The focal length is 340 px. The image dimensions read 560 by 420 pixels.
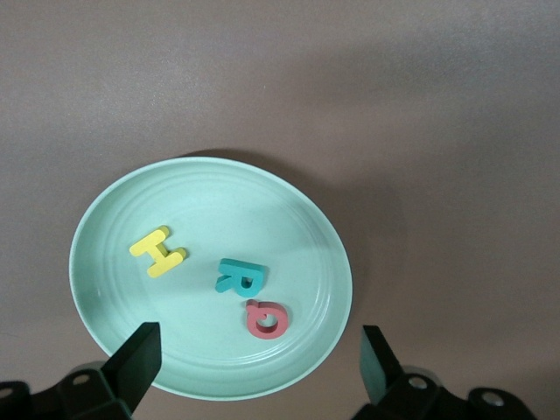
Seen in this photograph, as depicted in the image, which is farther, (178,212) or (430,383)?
(178,212)

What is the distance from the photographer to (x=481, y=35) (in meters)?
0.205

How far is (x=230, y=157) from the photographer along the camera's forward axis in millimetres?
233

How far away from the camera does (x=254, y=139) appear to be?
9.01 inches

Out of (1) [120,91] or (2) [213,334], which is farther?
(2) [213,334]

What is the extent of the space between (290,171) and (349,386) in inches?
8.06

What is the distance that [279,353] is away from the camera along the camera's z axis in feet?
0.908

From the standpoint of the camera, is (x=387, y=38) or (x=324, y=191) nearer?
(x=387, y=38)

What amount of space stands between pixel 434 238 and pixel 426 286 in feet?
0.136

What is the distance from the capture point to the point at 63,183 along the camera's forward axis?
0.241m

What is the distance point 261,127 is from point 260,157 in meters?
0.020

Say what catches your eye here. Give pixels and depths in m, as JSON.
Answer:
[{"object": "mint green plate", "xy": [105, 227], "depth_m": 0.240}]

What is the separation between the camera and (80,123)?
22.6cm

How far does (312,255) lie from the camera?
0.249m

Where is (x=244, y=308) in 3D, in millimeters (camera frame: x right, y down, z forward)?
(-30, 75, 270)

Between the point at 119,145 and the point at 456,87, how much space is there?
22.6 cm

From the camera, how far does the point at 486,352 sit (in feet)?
0.947

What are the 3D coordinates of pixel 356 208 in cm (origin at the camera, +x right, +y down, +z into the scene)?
(5.3, -0.4, 24.5)
